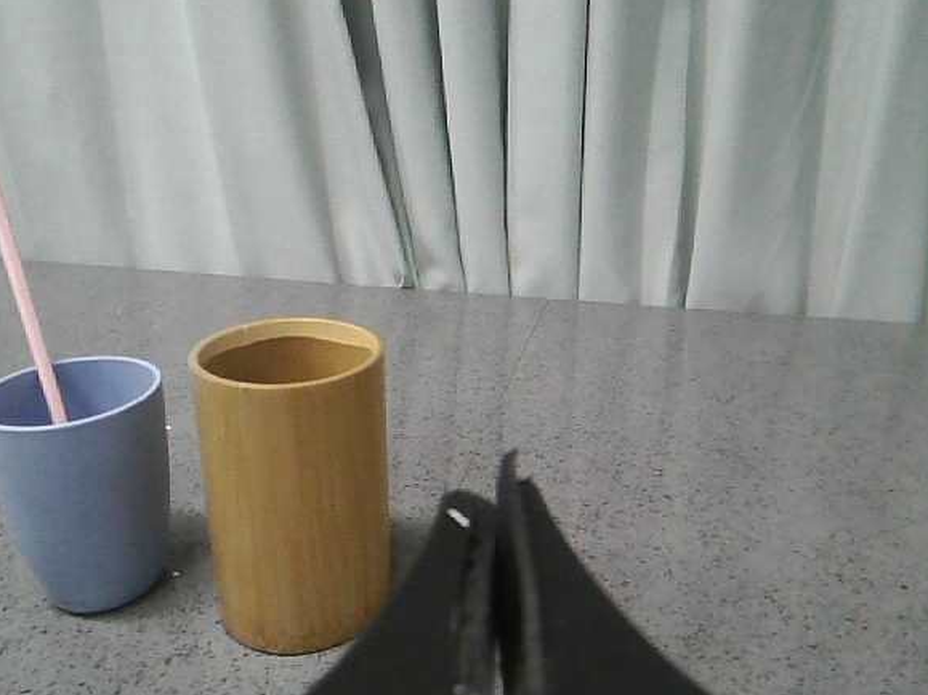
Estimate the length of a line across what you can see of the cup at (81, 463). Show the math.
True size ≈ 12.2 cm
Endpoints: (57, 362), (115, 606)
Size in the image = √((115 - 57)² + (606 - 362)²) = 251 px
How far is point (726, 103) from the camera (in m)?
0.71
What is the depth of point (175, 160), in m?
0.87
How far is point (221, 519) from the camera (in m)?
0.34
